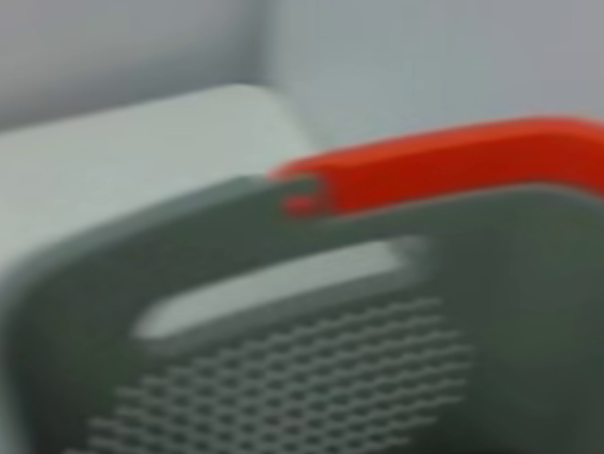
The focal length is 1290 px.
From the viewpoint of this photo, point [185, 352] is 17.5 in away.
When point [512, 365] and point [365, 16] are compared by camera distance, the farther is point [365, 16].
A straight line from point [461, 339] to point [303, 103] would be 10.9 in long.
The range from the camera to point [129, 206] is 26.9 in.
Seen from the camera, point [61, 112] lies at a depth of 29.5 in.
